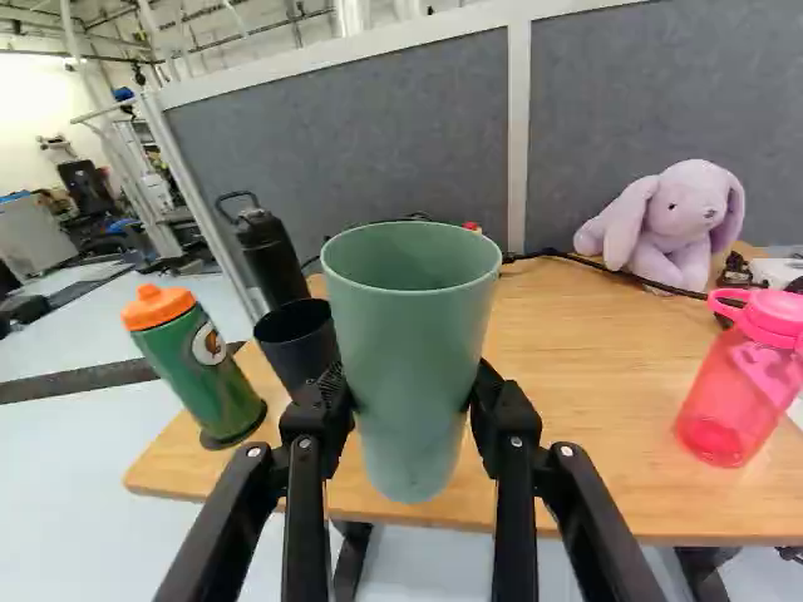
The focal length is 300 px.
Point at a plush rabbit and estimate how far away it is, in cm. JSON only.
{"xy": [679, 216], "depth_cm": 45.5}
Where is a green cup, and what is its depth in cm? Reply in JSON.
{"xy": [397, 376], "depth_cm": 12.7}
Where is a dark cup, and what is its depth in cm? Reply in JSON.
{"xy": [299, 358], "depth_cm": 29.8}
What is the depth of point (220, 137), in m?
0.723
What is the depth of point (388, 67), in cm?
60.6
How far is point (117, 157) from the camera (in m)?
2.738
